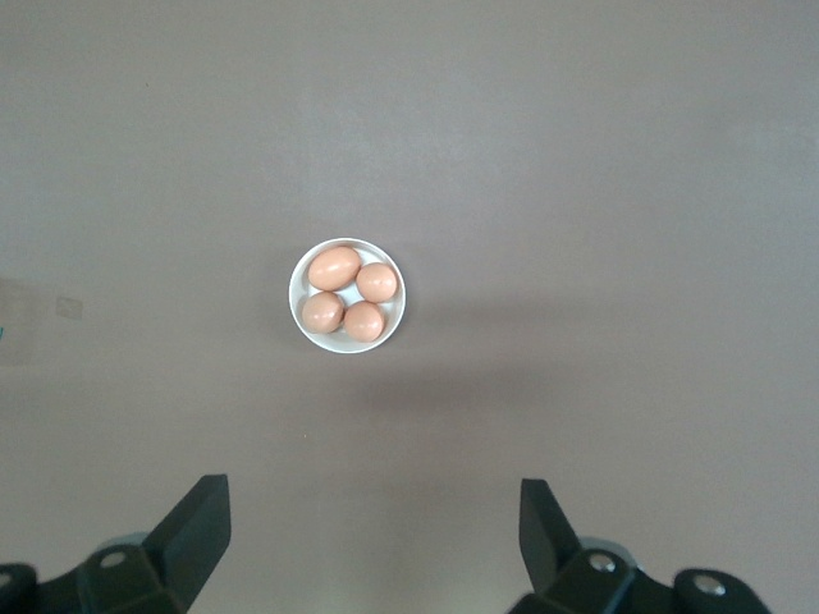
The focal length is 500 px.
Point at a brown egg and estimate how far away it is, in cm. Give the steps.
Pixel: (337, 265)
Edge pixels: (309, 268), (358, 268)
Span in the image = 358 - 309 = 49 px
Actual span ≈ 5.1 cm
Depth = focal length · actual span / span in the image = 500 · 5.1 / 49 = 52.0 cm
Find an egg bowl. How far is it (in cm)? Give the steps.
Pixel: (337, 342)
Edge pixels: (289, 296), (405, 296)
Span in the image = 405 - 289 = 116 px
Actual span ≈ 12.1 cm
Depth = focal length · actual span / span in the image = 500 · 12.1 / 116 = 52.2 cm
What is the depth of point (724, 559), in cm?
61.1
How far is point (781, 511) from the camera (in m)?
0.600
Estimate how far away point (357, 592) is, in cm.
61.9
